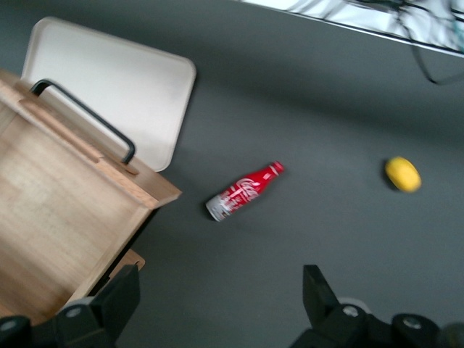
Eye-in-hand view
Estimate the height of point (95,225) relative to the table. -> Measured up from the table, point (95,225) is at 260 mm.
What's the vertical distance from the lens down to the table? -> The lens's height over the table is 649 mm.
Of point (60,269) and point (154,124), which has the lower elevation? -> Of point (60,269) and point (154,124), point (154,124) is lower.
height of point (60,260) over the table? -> Relative to the table, the height of point (60,260) is 255 mm.
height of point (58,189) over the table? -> Point (58,189) is 254 mm above the table.
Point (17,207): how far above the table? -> Relative to the table, the height of point (17,207) is 249 mm.
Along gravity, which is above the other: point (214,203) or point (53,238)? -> Of point (214,203) and point (53,238), point (53,238) is higher.
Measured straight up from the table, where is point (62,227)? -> Measured up from the table, point (62,227) is at 255 mm.
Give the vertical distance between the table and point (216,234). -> Relative to the table, the height of point (216,234) is 0 mm.
